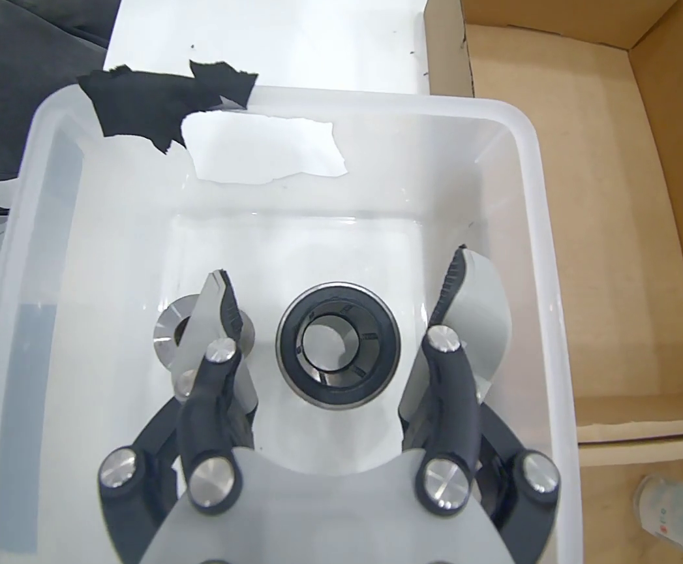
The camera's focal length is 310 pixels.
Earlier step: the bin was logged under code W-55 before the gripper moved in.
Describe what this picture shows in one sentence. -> A two-fingered gripper reaches into a translucent plastic bin holding a dark ring-shaped part and a silvery round part, with a cardboard box to the right.
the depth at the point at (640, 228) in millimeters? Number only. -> 225
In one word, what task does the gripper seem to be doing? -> Picking
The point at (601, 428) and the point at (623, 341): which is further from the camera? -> point at (623, 341)
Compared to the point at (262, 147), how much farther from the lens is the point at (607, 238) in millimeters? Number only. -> 78
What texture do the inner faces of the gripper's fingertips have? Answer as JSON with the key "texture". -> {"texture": "ridged"}
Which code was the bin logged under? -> Code W-55
